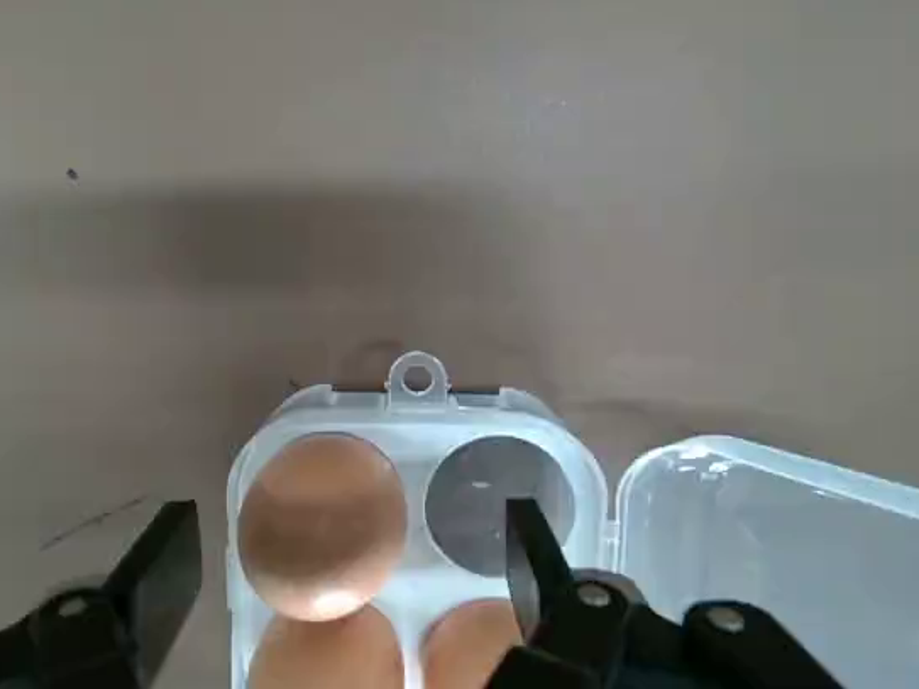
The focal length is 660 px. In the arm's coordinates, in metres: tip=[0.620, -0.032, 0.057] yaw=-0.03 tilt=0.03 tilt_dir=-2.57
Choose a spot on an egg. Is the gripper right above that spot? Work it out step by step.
Egg: at (325, 527)
Where the gripper would land: (358, 508)
Gap right in the image ≈ -0.008 m
Gap up in the image ≈ -0.003 m
Image right, in the arm's axes = (cos(yaw), sin(yaw)) = (cos(-0.03), sin(-0.03)) = (1.000, -0.030)
Image up, in the arm's axes = (-sin(yaw), cos(yaw)) = (0.030, 1.000)
Move = gap right × image right + gap up × image up = -0.008 × (1.000, -0.030) + (-0.003) × (0.030, 1.000) = (-0.008, -0.003) m
Target = tip + move = (0.620, -0.032) + (-0.008, -0.003) = (0.612, -0.035) m
Length of the move = √((-0.008)² + (-0.003)²) = 0.009 m
Lined up (within 0.02 m)? 0.009 < 0.02, so yes
